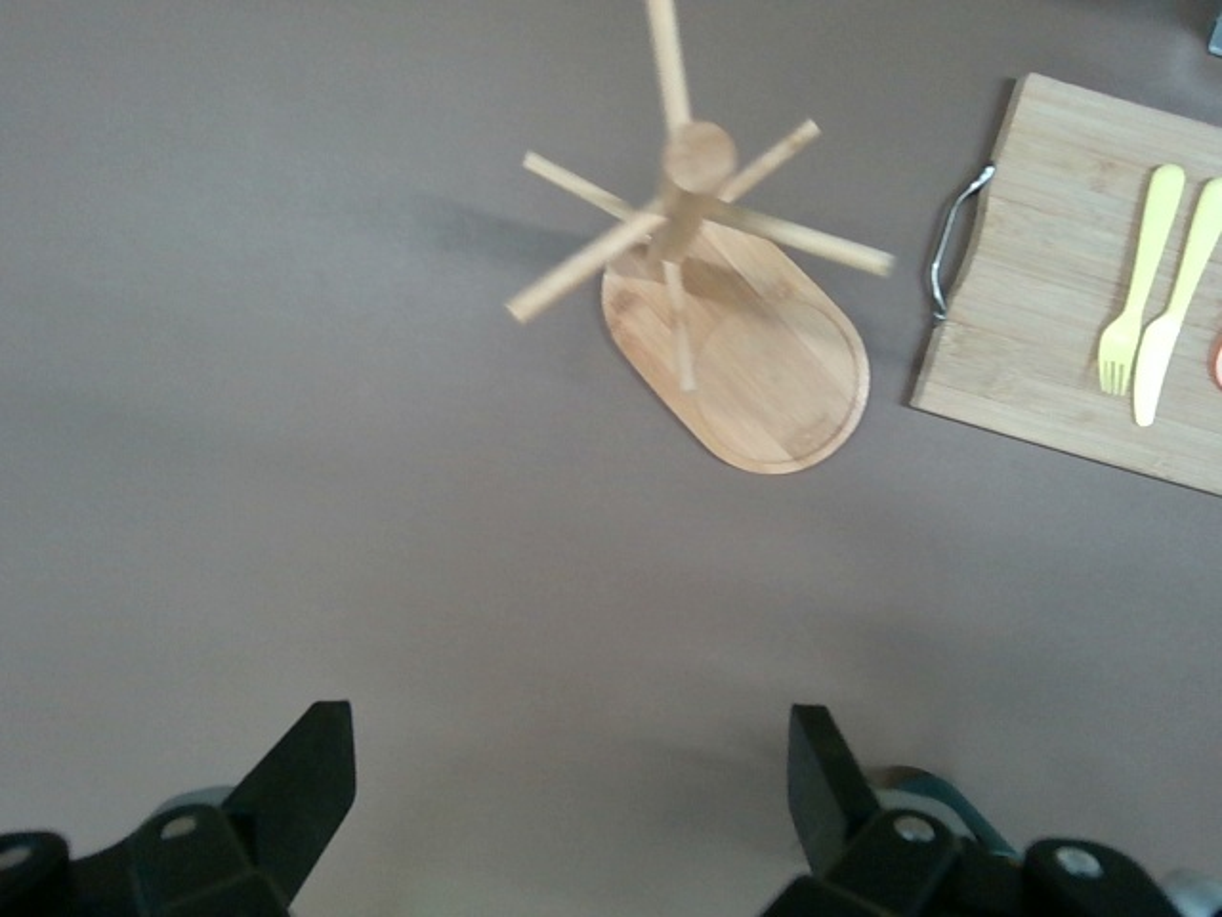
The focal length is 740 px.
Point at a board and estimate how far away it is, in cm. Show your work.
Position in the image: (1041, 287)
Opposite edges: (1065, 450), (1163, 114)
Span in the image = √((1163 − 1065)² + (450 − 114)²) = 350 px
Real span ≈ 23.8 cm
Distance from the camera = focal length × real span ÷ span in the image = 740 × 23.8 ÷ 350 = 50.3 cm
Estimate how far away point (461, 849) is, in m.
0.60
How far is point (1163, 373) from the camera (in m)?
0.52
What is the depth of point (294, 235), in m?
0.54
